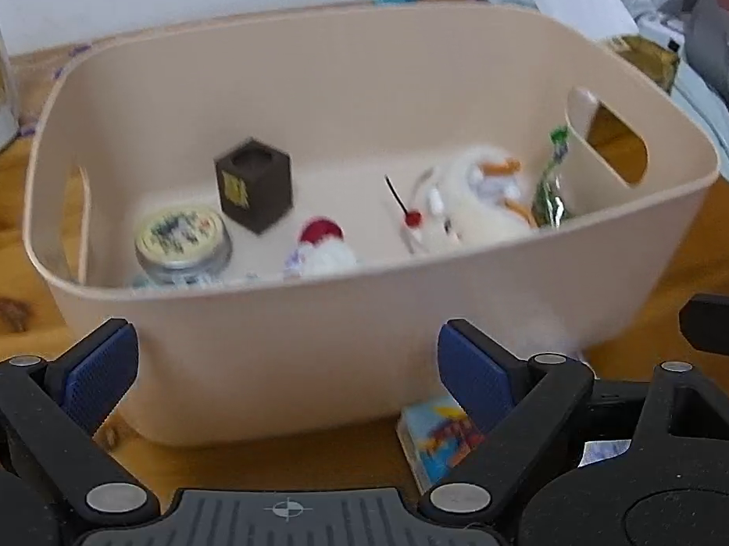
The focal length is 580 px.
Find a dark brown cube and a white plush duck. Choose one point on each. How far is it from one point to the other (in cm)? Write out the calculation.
Dark brown cube: pixel (254, 183), depth ≈ 32.8 cm
White plush duck: pixel (475, 198), depth ≈ 29.4 cm
Gap in the image plane ≈ 11.7 cm
Depth gap = 32.8 − 29.4 = 3.4 cm
Straight-line distance = √(gap in the image plane² + depth gap²) = √(11.7² + 3.4²) = 12.2 cm
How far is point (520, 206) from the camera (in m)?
0.298
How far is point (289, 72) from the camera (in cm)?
34.8
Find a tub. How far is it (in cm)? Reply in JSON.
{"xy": [369, 350], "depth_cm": 19.6}
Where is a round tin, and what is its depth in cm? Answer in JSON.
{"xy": [184, 240], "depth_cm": 32.3}
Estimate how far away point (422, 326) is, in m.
0.193
